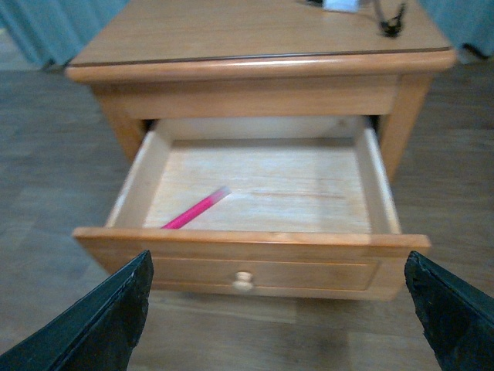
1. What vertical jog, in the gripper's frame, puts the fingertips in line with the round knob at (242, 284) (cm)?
Down: 21.1cm.
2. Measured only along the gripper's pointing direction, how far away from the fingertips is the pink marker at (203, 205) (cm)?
Roughly 31.5cm.
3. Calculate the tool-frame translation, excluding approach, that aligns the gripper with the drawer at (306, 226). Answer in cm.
Right: 7.4cm and down: 19.4cm.
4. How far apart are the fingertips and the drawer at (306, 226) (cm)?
Roughly 34.5cm.
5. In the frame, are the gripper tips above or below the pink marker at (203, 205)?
Below.
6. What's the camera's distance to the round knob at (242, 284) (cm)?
Roughly 36.5cm.
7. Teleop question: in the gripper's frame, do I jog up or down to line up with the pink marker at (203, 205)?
Down.
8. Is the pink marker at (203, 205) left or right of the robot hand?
Left.
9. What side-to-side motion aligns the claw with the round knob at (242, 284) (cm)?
Left: 1.4cm.
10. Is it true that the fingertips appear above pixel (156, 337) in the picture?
Yes.
